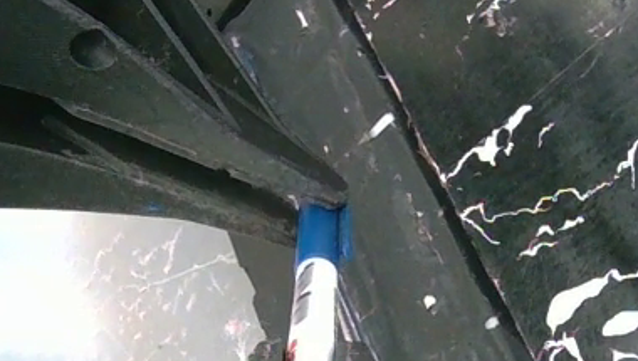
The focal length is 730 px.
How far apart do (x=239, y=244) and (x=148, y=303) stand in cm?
9.9

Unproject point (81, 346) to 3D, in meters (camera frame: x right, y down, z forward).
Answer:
(-0.164, 0.116, 0.500)

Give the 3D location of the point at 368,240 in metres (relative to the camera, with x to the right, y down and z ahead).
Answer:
(0.022, 0.026, 0.311)

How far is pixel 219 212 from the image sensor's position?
0.608ft

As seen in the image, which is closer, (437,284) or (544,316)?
(544,316)

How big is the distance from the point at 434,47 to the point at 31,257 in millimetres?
407

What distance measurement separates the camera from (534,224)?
0.821 feet

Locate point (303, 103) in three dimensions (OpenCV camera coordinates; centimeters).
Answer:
(-0.7, -3.5, 34.9)

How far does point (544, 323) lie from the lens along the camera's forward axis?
0.798 ft

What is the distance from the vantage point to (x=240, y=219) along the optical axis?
18.9cm

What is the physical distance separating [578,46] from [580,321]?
91 millimetres

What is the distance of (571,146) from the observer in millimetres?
243

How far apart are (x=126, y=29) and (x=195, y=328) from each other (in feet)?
0.79

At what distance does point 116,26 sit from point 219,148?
4.4 centimetres

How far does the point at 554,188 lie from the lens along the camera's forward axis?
246mm

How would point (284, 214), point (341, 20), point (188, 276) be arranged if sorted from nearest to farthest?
point (284, 214), point (341, 20), point (188, 276)

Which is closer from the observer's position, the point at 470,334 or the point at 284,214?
the point at 284,214

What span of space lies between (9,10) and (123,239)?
0.34m

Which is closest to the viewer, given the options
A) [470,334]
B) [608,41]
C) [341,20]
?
[608,41]

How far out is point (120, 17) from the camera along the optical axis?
189 millimetres

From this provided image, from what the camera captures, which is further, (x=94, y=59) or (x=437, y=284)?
(x=437, y=284)

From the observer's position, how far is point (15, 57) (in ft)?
0.47

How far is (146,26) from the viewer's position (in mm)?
188
